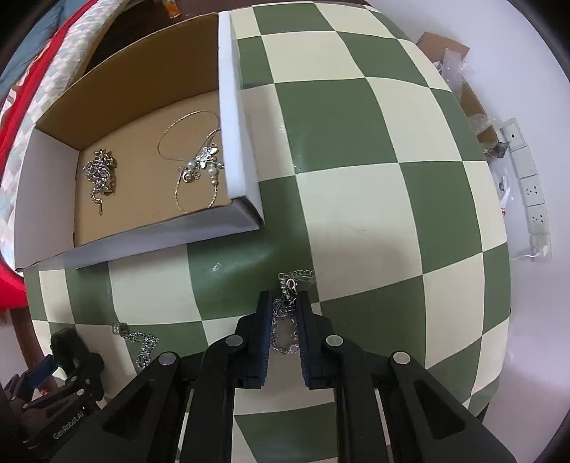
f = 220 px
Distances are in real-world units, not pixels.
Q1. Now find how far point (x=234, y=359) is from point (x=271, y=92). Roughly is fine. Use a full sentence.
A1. The 3D distance between point (x=271, y=92) and point (x=234, y=359) comes to 166mm.

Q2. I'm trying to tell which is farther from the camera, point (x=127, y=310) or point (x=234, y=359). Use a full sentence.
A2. Checking point (x=127, y=310) against point (x=234, y=359), the farther from the camera turns out to be point (x=127, y=310).

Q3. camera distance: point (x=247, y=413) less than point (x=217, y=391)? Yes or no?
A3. No

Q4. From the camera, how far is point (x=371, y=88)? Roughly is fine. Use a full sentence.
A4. The picture puts point (x=371, y=88) at a depth of 135mm.

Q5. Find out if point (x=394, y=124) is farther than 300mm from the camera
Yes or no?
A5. No

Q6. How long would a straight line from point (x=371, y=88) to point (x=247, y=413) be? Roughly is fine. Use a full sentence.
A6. Point (x=247, y=413) lies at a distance from point (x=371, y=88) of about 267mm.

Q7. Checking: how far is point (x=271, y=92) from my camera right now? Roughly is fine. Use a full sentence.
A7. Looking through the camera, point (x=271, y=92) is about 134mm away.

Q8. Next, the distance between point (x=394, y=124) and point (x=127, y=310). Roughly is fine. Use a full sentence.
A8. The distance of point (x=394, y=124) from point (x=127, y=310) is about 243mm.

